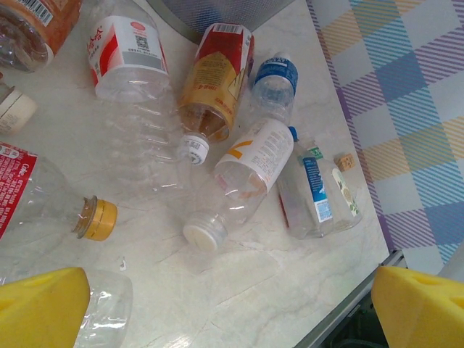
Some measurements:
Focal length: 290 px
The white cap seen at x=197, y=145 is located 20.2 centimetres from the end effector's fingertips.
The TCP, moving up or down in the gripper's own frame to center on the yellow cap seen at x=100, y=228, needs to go 5.0 centimetres down.
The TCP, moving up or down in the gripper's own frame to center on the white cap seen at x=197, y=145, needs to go 2.5 centimetres down.
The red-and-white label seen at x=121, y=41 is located 22.3 centimetres from the end effector's fingertips.
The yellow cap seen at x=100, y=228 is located 14.3 centimetres from the end effector's fingertips.
